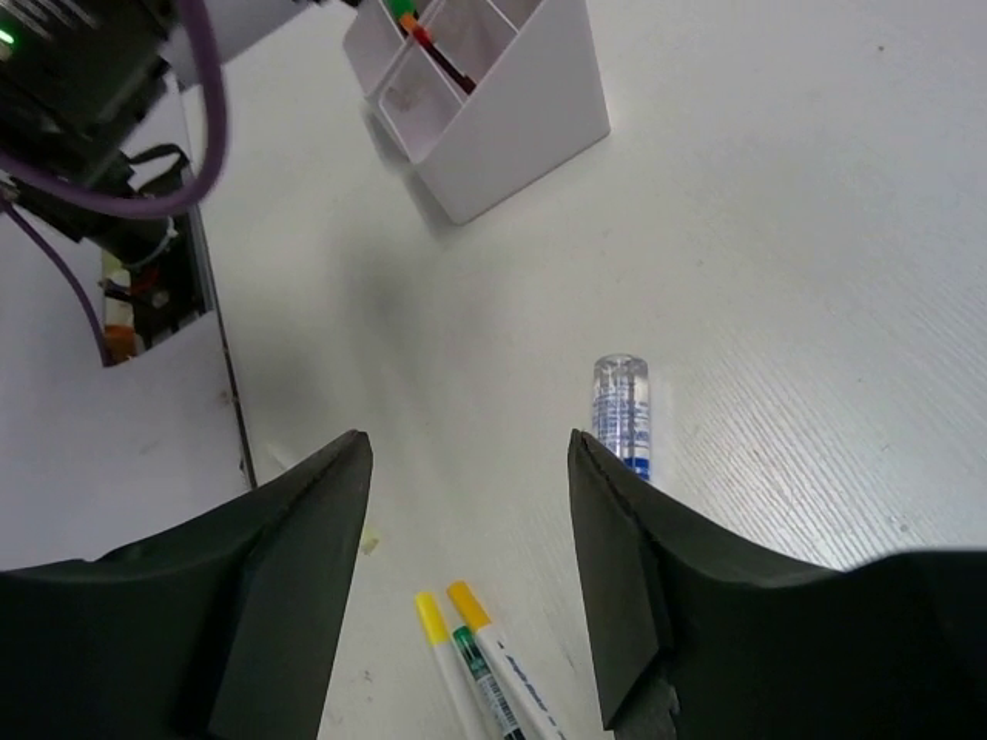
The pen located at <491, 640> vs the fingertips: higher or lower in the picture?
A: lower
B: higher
A
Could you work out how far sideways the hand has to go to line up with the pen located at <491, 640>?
Right by 0.5 centimetres.
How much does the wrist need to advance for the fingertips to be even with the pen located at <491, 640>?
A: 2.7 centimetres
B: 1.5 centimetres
B
